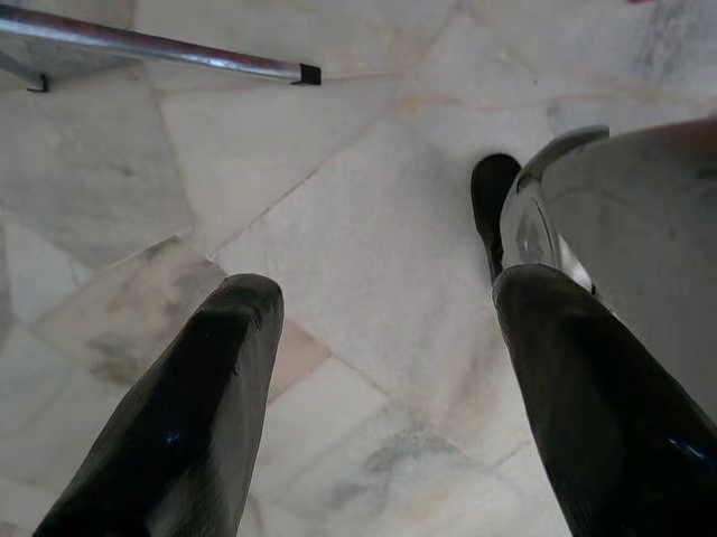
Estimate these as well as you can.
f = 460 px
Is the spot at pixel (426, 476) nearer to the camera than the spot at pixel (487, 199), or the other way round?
the spot at pixel (487, 199)
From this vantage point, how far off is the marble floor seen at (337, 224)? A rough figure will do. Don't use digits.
six hundred thirty-two millimetres
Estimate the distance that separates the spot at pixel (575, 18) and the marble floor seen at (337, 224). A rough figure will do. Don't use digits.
three hundred eighty-two millimetres
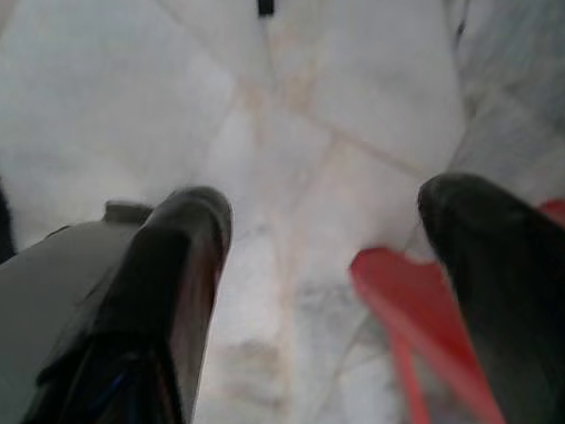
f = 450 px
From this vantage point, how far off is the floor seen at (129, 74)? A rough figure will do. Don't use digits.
six hundred millimetres
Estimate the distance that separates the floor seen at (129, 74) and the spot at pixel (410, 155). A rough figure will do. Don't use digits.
four hundred eleven millimetres
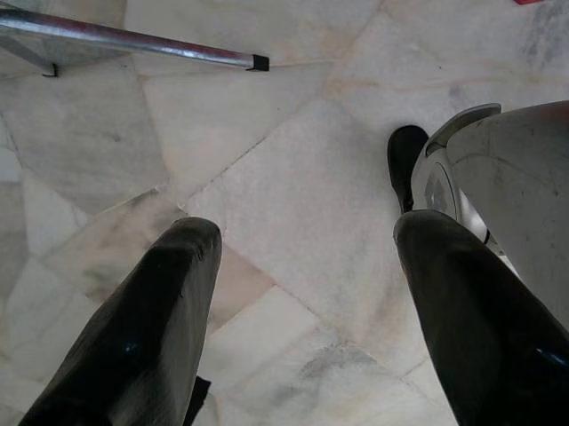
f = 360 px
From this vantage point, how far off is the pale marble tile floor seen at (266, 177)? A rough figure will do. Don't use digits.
six hundred thirty-six millimetres
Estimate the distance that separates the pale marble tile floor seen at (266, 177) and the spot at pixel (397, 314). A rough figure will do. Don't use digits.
three hundred thirty-nine millimetres
